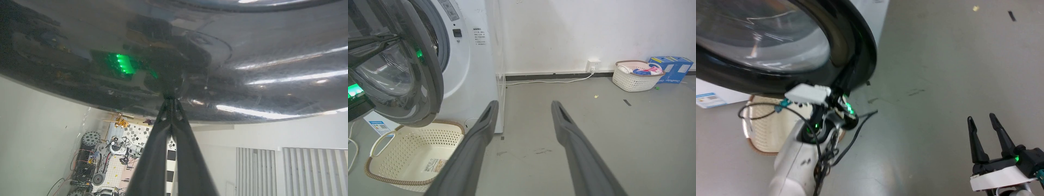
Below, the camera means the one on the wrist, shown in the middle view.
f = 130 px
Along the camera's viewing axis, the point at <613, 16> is 86.2 cm out.
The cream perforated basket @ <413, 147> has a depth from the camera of 58.2 cm.
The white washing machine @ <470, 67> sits 43.9 cm from the camera.
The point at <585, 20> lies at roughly 86.9 cm from the camera.
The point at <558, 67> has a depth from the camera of 106.2 cm.
